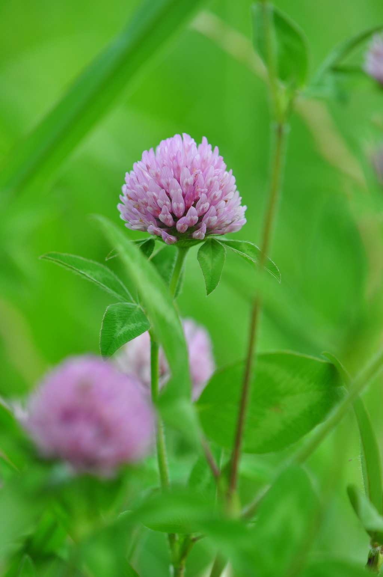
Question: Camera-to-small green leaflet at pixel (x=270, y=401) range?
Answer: I'd estimate 0.178 meters.

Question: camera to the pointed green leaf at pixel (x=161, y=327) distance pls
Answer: Estimated at 0.148 meters.

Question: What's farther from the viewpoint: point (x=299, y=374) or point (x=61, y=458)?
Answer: I think point (x=299, y=374).

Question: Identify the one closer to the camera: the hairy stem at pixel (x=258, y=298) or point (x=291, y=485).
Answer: Looks like point (x=291, y=485).

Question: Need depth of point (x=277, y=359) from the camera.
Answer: The camera is 0.177 meters from point (x=277, y=359).

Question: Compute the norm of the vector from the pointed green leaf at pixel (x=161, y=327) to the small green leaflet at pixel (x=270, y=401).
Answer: Approximately 0.040 meters.

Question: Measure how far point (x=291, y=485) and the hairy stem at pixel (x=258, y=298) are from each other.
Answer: Looks like 0.044 meters.

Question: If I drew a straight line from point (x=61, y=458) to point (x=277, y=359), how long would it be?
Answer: roughly 0.056 meters

